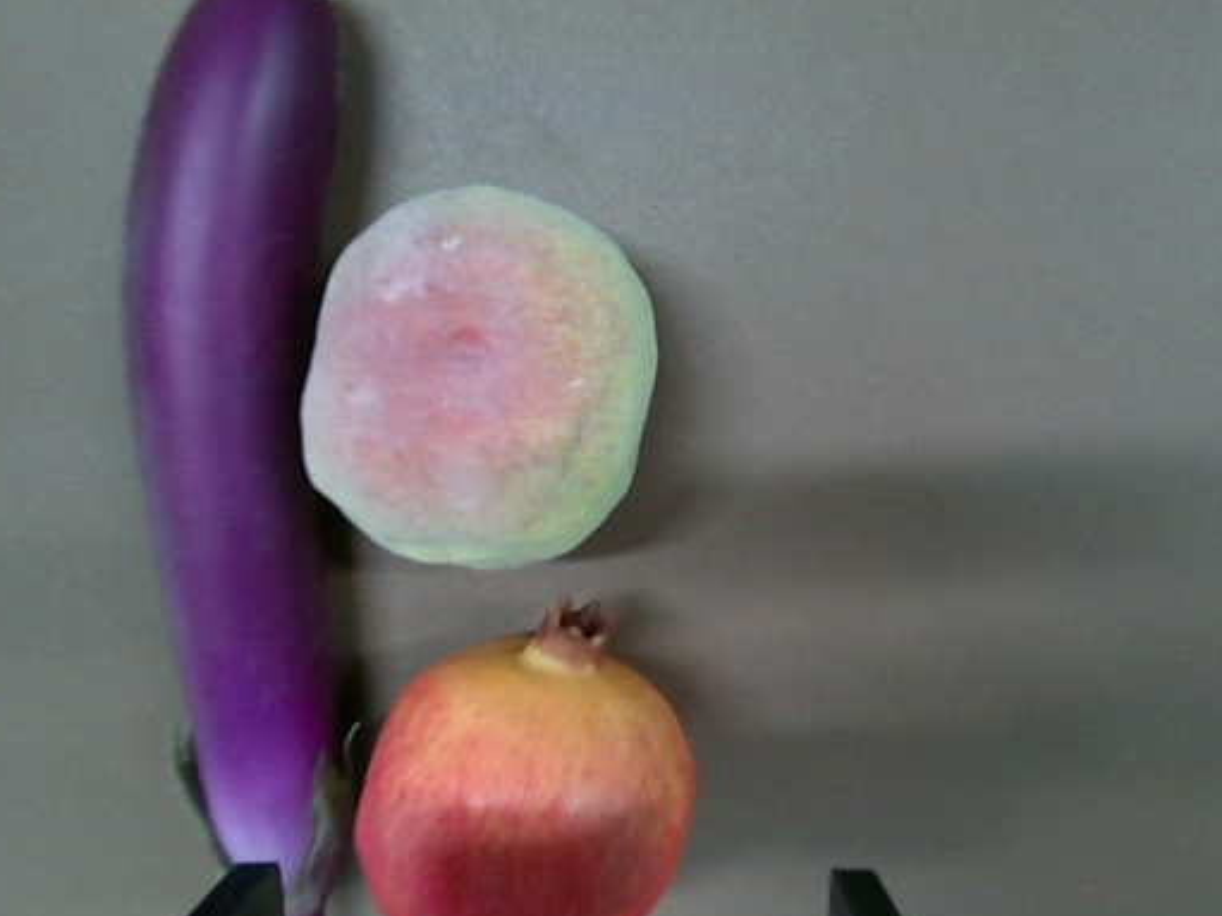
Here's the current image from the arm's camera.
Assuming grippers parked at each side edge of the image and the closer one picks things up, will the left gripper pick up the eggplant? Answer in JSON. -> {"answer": "yes"}
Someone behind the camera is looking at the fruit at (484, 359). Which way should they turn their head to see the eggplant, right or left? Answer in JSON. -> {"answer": "left"}
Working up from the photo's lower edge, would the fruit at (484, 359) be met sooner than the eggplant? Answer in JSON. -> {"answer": "yes"}
